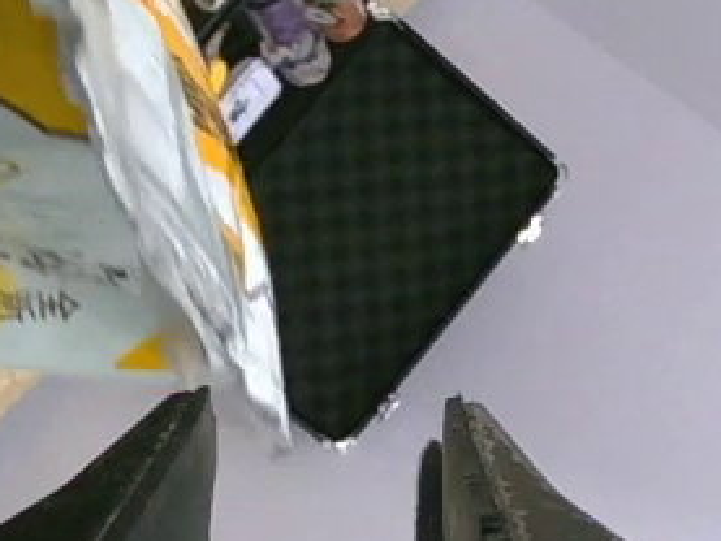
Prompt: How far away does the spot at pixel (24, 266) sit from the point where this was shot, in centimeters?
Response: Estimated at 25.8cm.

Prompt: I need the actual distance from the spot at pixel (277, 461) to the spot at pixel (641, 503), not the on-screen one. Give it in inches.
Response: About 12.1in, straight-line.

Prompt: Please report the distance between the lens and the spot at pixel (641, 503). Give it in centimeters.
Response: Around 93.9cm.

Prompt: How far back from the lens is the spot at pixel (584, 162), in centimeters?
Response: Roughly 105.1cm.

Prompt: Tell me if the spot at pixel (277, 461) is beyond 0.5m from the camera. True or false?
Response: True

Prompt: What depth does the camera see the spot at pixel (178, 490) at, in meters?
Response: Depth: 0.120m.

